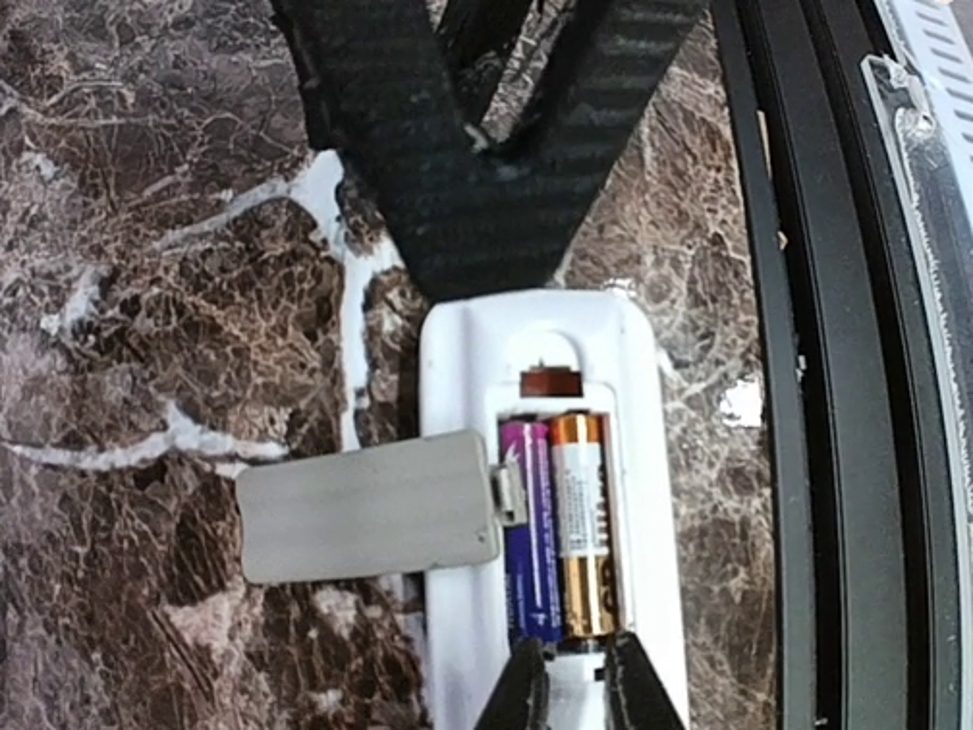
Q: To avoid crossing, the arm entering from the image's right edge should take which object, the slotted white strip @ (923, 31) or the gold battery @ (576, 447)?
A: The slotted white strip.
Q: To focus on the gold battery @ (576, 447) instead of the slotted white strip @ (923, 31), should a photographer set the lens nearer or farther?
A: Nearer.
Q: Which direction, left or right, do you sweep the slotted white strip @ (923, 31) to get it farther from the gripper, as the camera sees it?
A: Right.
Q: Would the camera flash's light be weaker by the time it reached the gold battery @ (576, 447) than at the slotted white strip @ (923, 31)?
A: No.
